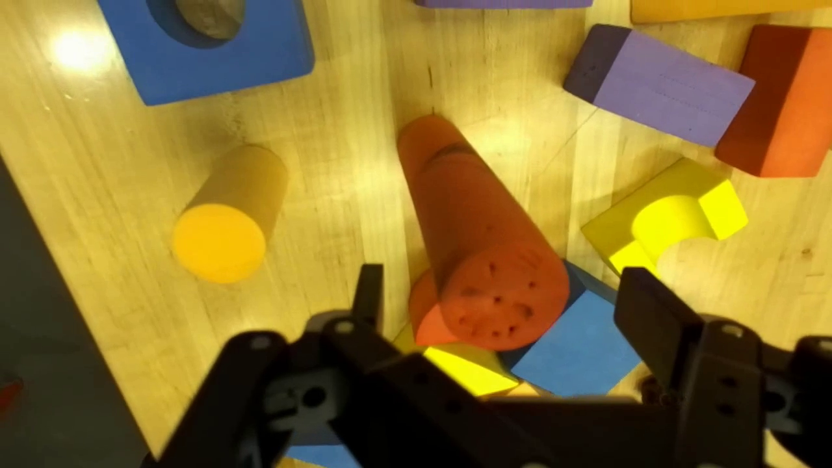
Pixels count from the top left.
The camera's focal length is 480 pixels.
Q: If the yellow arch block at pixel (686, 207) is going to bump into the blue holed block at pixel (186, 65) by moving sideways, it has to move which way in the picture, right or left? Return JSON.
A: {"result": "left"}
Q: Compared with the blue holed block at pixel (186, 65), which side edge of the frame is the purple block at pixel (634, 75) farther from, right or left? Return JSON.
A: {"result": "left"}
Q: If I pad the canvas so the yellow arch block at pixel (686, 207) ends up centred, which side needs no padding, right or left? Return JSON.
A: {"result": "left"}
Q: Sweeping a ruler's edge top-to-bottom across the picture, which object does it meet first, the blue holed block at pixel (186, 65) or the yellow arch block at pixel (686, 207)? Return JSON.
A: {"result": "the blue holed block"}
